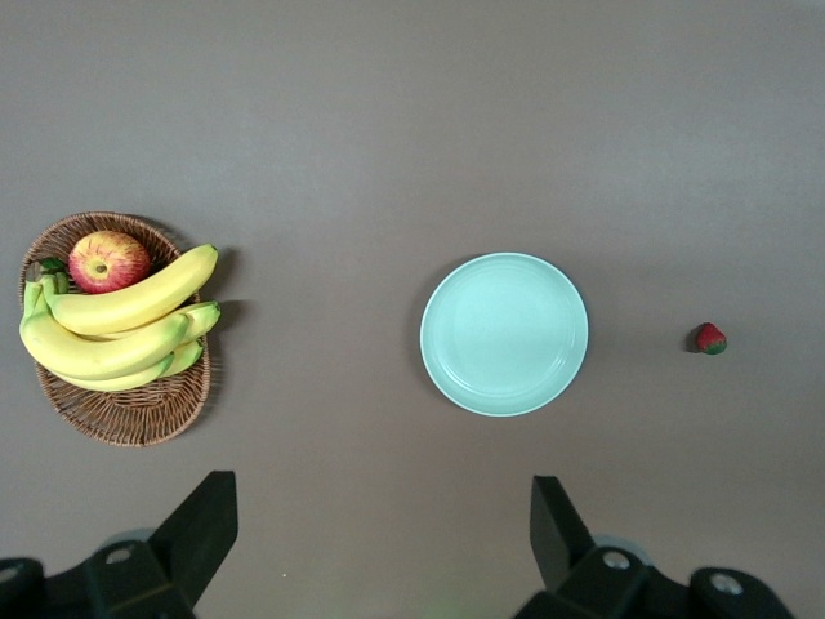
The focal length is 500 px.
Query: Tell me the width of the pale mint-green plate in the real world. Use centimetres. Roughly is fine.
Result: The pale mint-green plate: about 20 centimetres.
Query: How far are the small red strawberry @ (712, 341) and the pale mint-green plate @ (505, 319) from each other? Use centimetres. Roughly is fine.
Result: Roughly 25 centimetres.
